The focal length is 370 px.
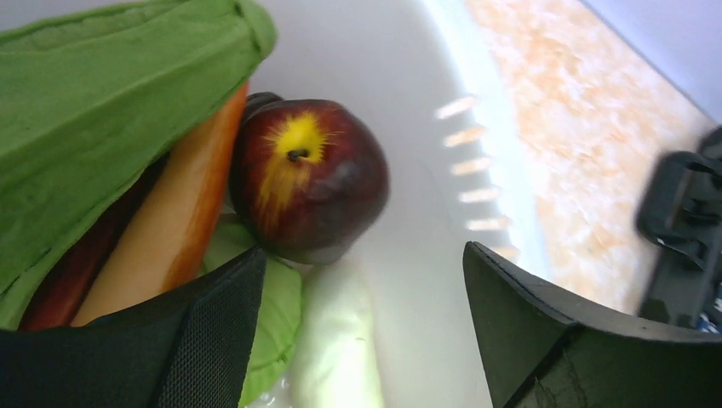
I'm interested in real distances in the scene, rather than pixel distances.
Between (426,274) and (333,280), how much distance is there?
110 millimetres

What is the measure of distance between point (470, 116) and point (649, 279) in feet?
0.983

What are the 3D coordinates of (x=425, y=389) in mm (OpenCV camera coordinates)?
(45, 144, 284)

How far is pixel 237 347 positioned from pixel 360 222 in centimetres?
7.1

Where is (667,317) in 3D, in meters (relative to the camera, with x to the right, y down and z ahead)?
(0.310, 0.117, 0.374)

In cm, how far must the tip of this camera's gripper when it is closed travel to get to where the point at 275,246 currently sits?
3.9

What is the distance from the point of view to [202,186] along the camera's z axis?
0.430 feet

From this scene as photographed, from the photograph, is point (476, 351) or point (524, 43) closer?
point (476, 351)

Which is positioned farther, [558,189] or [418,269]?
[558,189]

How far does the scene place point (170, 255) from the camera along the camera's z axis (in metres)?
0.122

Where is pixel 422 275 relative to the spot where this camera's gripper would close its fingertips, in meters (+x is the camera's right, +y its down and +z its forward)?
(0.044, 0.038, 0.143)

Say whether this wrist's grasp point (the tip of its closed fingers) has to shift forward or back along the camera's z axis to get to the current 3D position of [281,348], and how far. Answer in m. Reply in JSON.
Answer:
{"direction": "forward", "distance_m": 0.030}

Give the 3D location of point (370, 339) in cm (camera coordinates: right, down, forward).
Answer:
(0.2, 7.7, 21.0)

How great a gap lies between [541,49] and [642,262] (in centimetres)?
26.8

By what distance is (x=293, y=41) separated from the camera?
0.264 m

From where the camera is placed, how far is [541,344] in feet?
0.273

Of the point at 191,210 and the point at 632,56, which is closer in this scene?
the point at 191,210

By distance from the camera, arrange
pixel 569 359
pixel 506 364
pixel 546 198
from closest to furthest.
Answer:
1. pixel 569 359
2. pixel 506 364
3. pixel 546 198

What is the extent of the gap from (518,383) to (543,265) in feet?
0.937

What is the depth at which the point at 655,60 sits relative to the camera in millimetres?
470

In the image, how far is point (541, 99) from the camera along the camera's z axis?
1.213 ft

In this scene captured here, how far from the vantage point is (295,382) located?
0.195 metres

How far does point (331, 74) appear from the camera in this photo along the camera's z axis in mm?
275

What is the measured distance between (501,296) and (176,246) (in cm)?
10.6

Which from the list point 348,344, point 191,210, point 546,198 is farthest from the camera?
point 546,198

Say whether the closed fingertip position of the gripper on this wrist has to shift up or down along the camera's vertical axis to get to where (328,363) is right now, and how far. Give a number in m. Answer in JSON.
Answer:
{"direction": "down", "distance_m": 0.065}

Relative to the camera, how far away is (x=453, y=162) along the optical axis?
0.316 m
